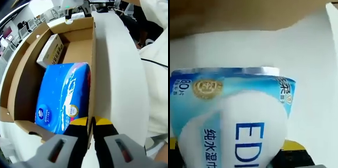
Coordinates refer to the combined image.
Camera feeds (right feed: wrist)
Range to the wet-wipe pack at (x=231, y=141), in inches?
2.7 in

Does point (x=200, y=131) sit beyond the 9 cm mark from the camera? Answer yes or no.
no

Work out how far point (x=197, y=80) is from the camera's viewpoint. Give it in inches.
2.9 in

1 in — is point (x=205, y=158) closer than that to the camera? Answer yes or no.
no

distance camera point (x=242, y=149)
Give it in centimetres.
7.1 cm

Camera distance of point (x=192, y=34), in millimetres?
109 mm

